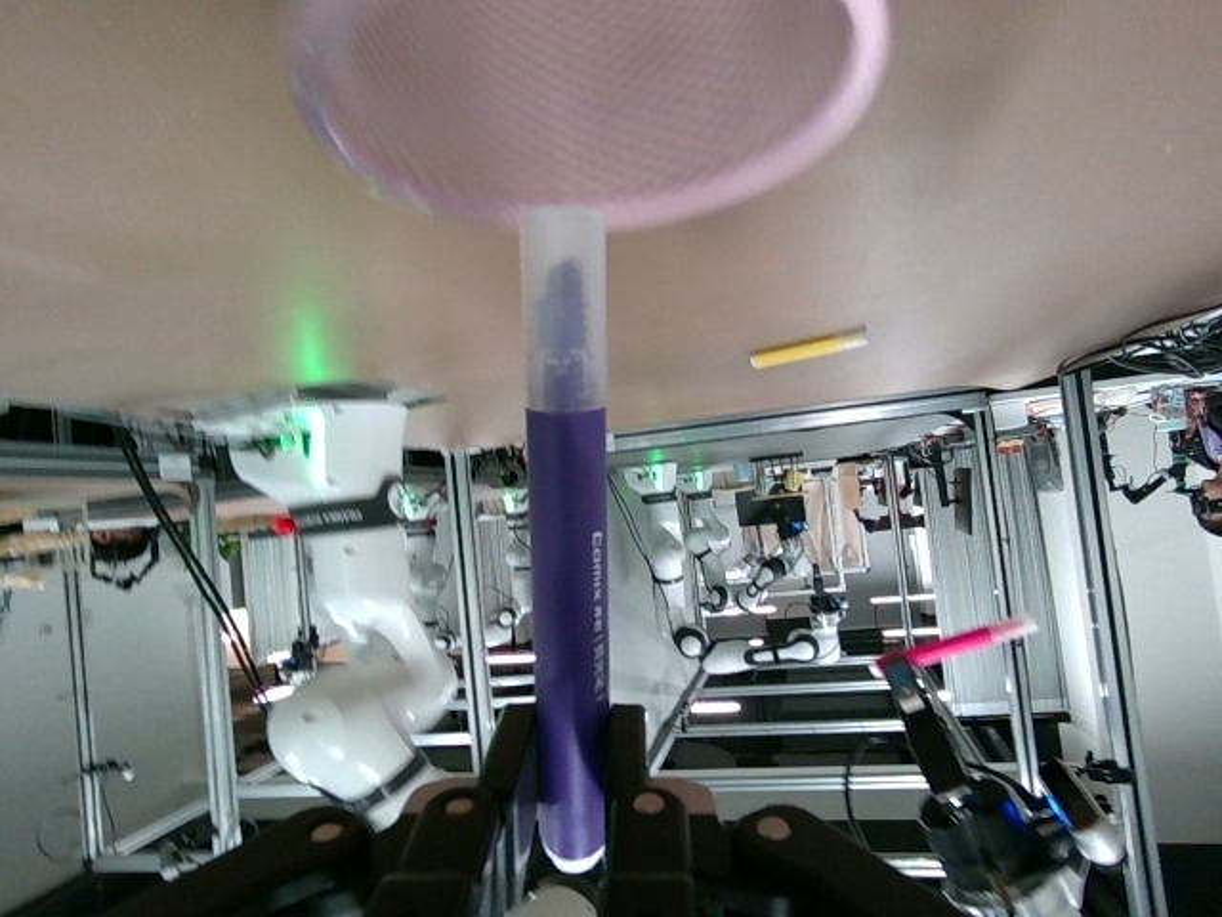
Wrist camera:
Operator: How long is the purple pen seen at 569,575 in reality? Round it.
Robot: around 13 cm
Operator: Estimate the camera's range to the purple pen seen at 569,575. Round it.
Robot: around 14 cm
